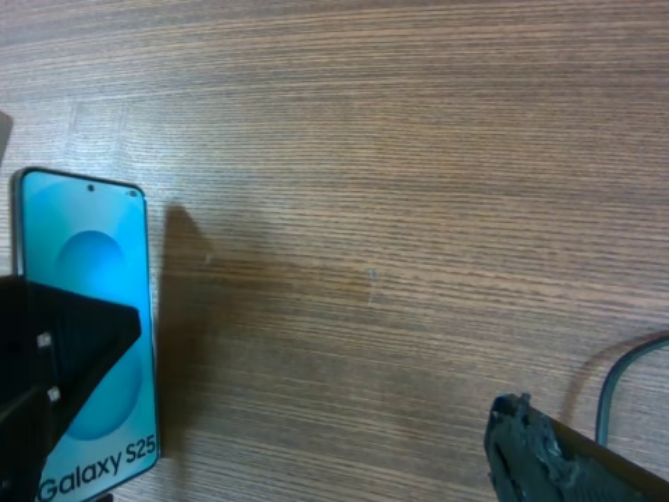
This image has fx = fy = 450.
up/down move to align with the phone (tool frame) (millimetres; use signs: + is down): -2
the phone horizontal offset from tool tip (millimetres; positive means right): -87
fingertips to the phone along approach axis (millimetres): 117
